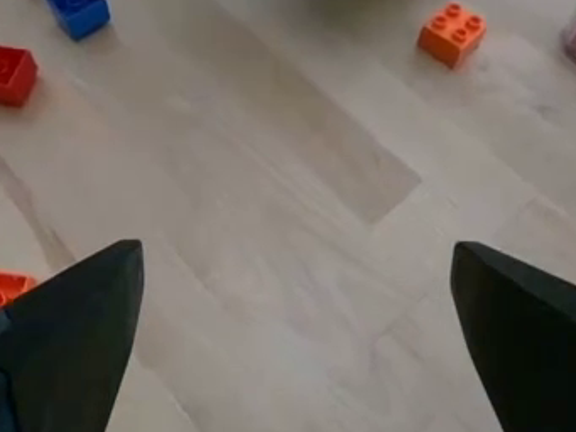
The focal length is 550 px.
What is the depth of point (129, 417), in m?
0.267
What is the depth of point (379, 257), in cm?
30.7
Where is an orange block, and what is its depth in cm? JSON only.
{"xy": [451, 34], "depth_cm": 36.5}
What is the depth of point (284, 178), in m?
0.334
